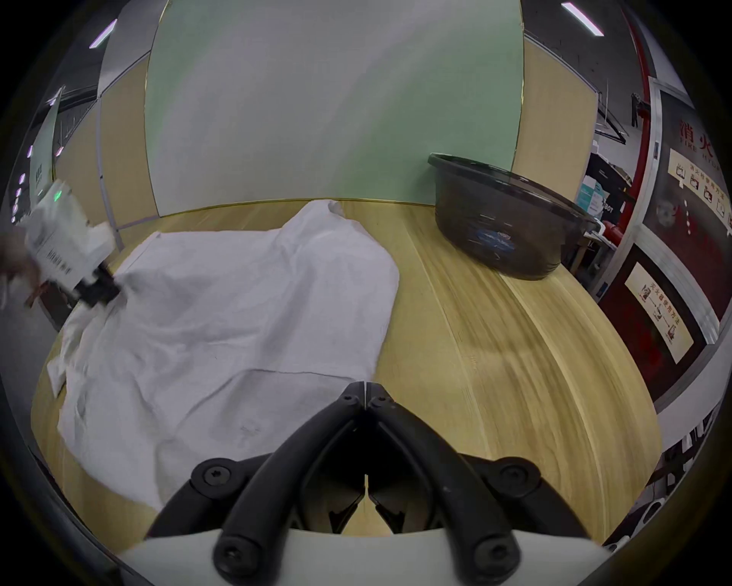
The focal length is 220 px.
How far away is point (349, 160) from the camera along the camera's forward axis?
1.572ft

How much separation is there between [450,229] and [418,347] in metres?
0.26

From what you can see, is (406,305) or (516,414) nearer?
(516,414)

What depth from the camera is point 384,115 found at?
40.5cm

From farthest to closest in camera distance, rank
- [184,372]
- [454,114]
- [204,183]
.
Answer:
[204,183]
[454,114]
[184,372]

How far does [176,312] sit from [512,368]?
41.5 centimetres

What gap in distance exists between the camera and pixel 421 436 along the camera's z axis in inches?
2.49

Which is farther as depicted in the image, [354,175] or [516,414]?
[354,175]

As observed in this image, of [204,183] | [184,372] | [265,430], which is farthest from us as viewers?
[204,183]

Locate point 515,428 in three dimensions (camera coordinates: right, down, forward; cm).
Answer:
(13.9, 12.6, 14.4)

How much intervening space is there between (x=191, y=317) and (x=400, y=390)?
0.848 feet

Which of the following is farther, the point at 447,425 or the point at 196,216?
the point at 196,216

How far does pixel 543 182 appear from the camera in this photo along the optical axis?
46.7cm

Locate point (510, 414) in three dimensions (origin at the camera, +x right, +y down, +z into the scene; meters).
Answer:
(0.138, 0.115, 0.156)

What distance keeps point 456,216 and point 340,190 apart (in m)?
0.32

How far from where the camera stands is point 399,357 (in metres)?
0.20

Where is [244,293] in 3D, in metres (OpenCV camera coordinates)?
(-0.155, 0.000, 0.250)

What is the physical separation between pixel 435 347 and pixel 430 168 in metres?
0.48

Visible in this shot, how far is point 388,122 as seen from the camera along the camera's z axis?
417 mm

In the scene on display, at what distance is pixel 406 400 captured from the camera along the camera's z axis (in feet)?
0.56

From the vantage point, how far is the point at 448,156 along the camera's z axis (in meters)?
0.43

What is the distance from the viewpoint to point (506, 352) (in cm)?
21.1

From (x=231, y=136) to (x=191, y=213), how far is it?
26.9 cm
